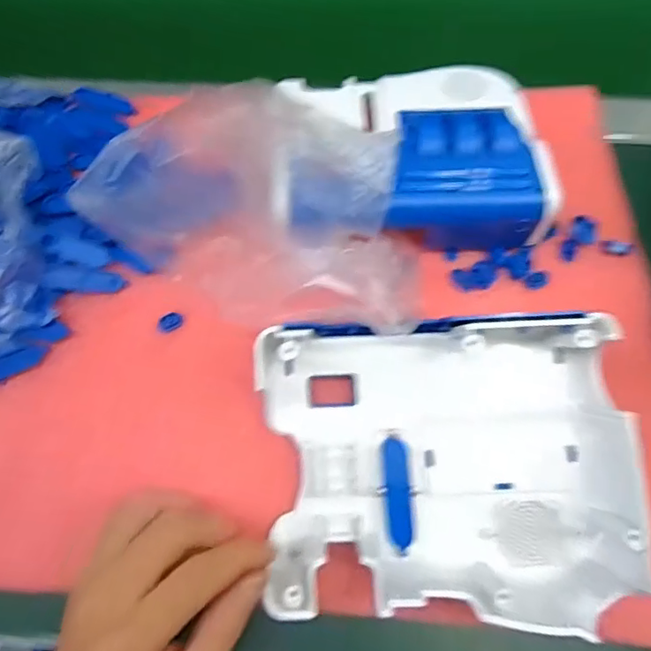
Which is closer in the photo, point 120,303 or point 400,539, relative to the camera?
point 400,539

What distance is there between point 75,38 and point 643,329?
43.17 inches

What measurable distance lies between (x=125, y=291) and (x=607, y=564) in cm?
31.2

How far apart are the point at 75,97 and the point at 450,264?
327 mm

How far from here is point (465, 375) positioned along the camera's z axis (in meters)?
0.33

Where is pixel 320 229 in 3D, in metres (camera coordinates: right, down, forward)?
(-0.004, -0.061, 0.325)

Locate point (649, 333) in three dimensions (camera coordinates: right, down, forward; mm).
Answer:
(200, 0, 357)

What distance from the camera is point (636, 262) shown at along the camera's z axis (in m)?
0.38

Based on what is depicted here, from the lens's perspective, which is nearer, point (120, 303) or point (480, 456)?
point (480, 456)

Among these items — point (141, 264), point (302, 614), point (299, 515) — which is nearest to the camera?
point (302, 614)

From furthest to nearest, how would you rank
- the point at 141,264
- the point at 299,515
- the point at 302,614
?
the point at 141,264, the point at 299,515, the point at 302,614

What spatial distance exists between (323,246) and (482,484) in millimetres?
157

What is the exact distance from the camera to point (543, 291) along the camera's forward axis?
0.37 meters

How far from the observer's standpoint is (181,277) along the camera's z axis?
0.36m

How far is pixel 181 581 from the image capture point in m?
0.25

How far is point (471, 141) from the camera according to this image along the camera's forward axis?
33.4 cm

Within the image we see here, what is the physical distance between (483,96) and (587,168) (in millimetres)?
96

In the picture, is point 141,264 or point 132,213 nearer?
point 132,213

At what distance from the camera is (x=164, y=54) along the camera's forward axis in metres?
1.06

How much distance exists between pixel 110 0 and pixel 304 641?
3.472 ft

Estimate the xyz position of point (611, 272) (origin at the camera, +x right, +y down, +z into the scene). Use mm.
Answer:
(188, -39, 371)

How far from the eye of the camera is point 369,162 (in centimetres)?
31.1

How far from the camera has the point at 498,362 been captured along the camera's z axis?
332 mm
